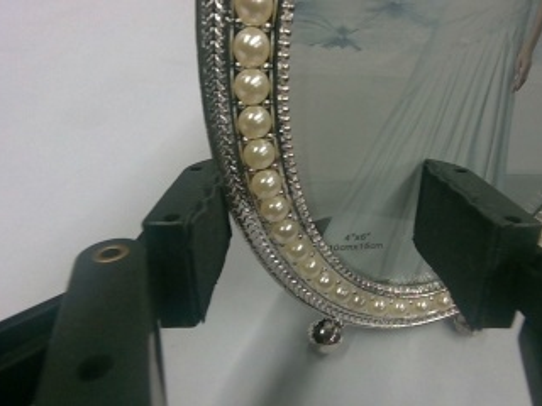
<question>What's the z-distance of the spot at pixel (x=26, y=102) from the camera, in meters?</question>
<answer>Approximately 0.198 meters</answer>
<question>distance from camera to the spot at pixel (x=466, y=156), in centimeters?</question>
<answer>Approximately 10.2 centimeters</answer>
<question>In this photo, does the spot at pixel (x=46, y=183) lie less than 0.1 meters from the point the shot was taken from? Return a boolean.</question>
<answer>False</answer>
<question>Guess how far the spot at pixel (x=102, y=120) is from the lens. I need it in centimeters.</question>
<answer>Approximately 19.4 centimeters</answer>
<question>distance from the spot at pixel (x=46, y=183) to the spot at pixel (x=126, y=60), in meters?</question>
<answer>Approximately 0.098 meters</answer>
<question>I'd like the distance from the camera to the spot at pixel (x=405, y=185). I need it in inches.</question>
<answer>Approximately 3.9 inches</answer>
